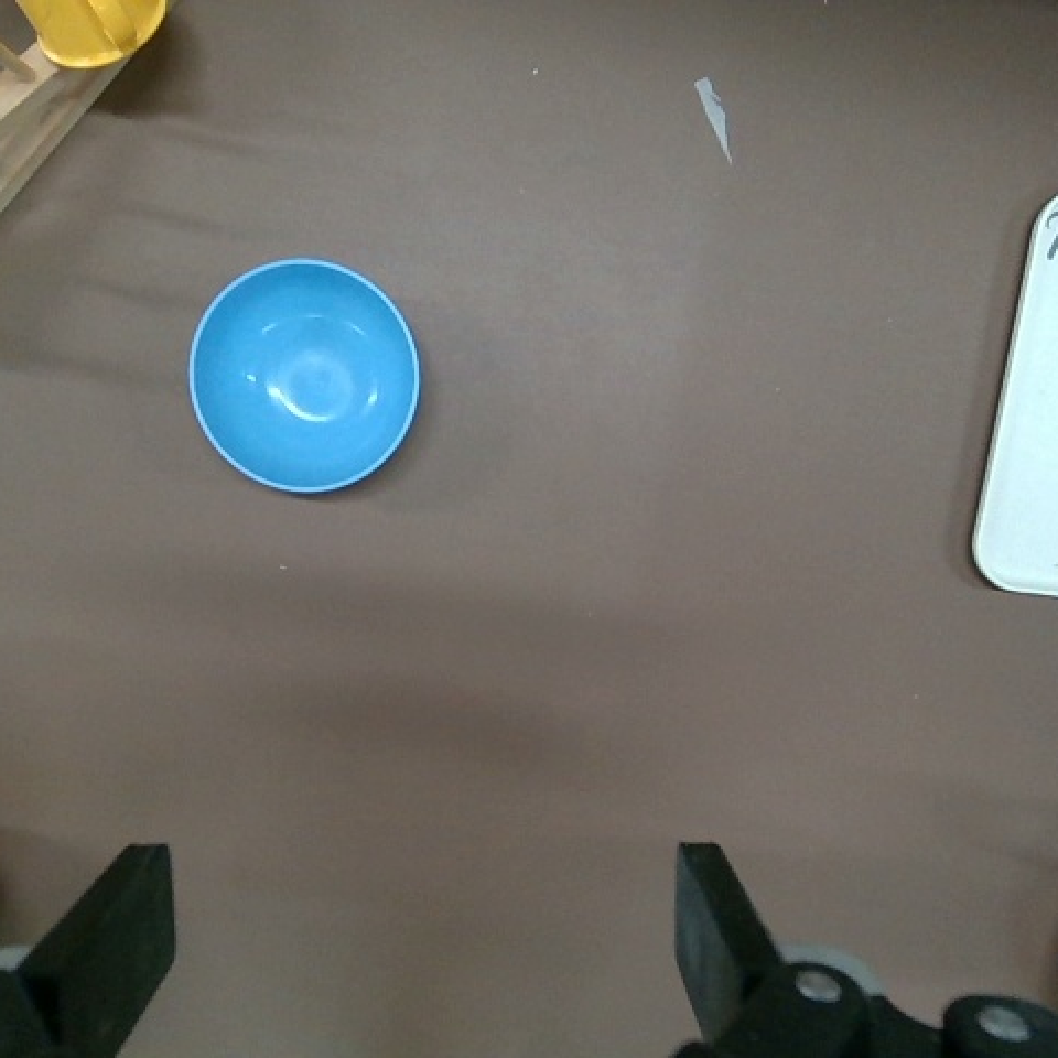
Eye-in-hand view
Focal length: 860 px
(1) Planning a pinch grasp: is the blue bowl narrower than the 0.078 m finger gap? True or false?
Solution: false
